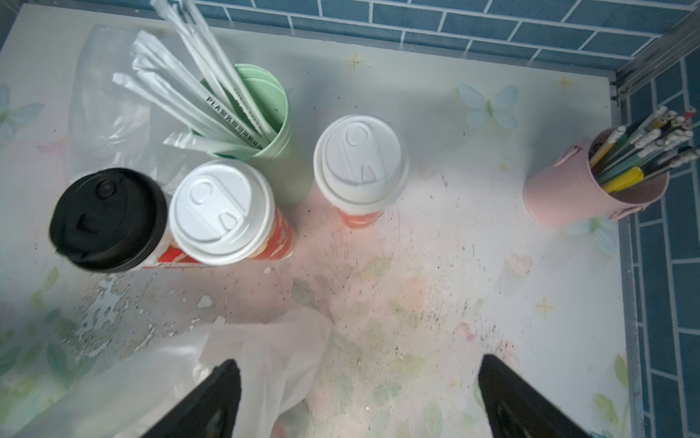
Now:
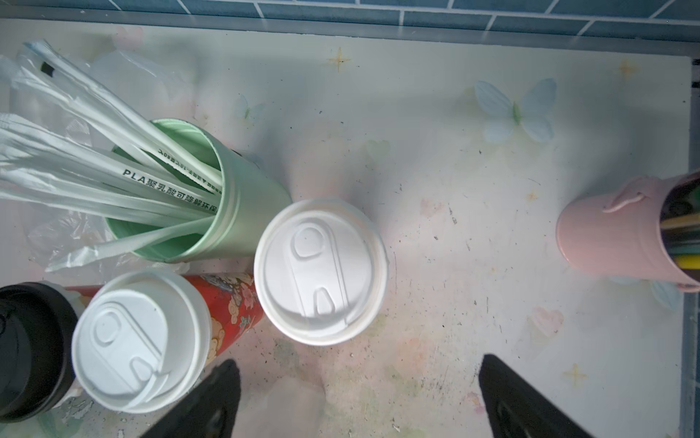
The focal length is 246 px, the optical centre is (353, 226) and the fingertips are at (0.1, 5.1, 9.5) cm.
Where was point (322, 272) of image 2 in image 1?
[367, 155]
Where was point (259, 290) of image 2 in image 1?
[320, 168]
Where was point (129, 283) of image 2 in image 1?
[219, 163]
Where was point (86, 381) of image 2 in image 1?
[180, 230]
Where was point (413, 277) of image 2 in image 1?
[413, 227]
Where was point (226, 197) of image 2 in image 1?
[283, 130]
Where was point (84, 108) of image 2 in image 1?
[197, 42]
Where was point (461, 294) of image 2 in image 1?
[452, 241]
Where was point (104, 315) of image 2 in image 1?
[199, 183]
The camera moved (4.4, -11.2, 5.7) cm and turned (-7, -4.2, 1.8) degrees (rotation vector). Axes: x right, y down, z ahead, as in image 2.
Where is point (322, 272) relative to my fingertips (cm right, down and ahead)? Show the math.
Same point in image 1: (367, 155)
Lens distortion: small
Corrected for the turn = (367, 155) rotated by (7, 4.2, -1.8) degrees = (383, 120)
Disparity in y = 120 − 272 = -152 px
Pixels from centre = 120 − 226 = -106 px
Depth = (focal length × move down − pixels from centre × move ahead) / disparity = (246 × (-11.2) − (-106) × 5.7) / (-152) = (-2755.2 − (-604.2)) / (-152) = -2151 / (-152) = 14.2 cm
Right of the camera ≈ -1.8 cm
Down from the camera ≈ 2.5 cm
From the fingertips = (right, down, depth) − fingertips = (-1.8, 2.5, 14.2) − (0.1, 5.1, 9.5) = (-1.9, -2.6, 4.7) cm
Between the fingers? no
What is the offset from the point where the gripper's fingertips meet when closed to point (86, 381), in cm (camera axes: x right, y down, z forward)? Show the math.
Same point in image 1: (180, 230)
Lens distortion: small
Corrected for the turn = (180, 230) rotated by (7, 4.2, -1.8) degrees = (205, 205)
Disparity in y = 205 − 381 = -176 px
Pixels from centre = 205 − 226 = -21 px
Depth = (focal length × move down − pixels from centre × move ahead) / disparity = (246 × (-11.2) − (-21) × 5.7) / (-176) = (-2755.2 − (-119.7)) / (-176) = -2635.5 / (-176) = 15.0 cm
Right of the camera ≈ -16.4 cm
Down from the camera ≈ 8.8 cm
From the fingertips = (right, down, depth) − fingertips = (-16.4, 8.8, 15.0) − (0.1, 5.1, 9.5) = (-16.5, 3.7, 5.5) cm
Between the fingers? no
